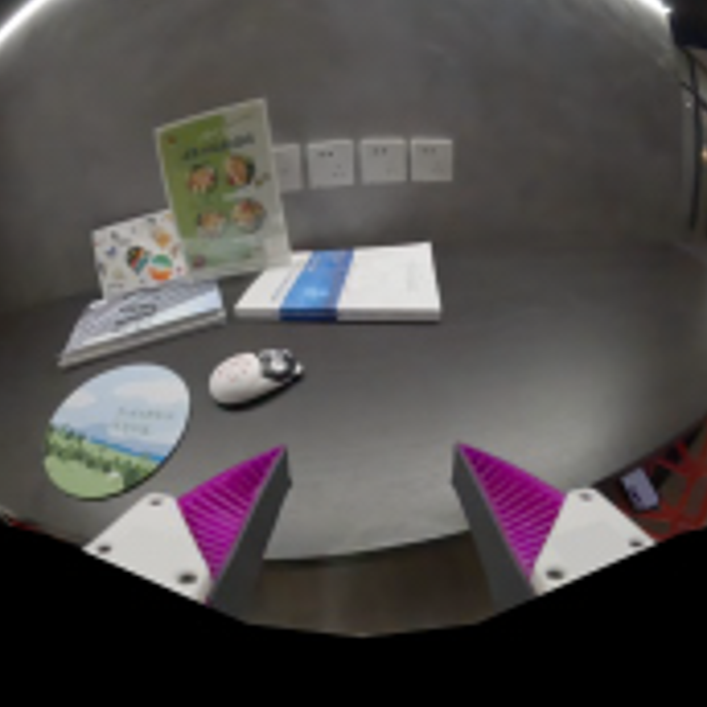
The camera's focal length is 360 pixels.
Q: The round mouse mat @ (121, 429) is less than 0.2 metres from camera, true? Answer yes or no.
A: No
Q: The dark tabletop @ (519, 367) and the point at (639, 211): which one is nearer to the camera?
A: Going with the dark tabletop @ (519, 367).
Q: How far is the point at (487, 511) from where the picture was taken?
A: The camera is 0.105 metres from the point at (487, 511).
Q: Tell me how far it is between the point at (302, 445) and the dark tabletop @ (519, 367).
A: Close to 0.257 metres.
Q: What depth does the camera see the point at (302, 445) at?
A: Somewhere near 0.321 metres.
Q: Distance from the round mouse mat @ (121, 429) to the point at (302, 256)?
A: Around 0.459 metres.
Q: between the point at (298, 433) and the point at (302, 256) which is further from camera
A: I think the point at (302, 256).
